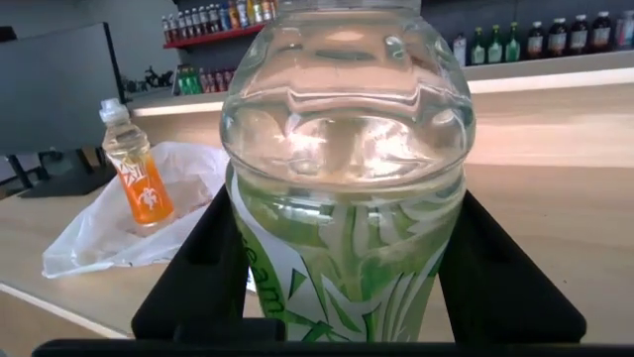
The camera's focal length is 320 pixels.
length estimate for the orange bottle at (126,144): 229 millimeters.
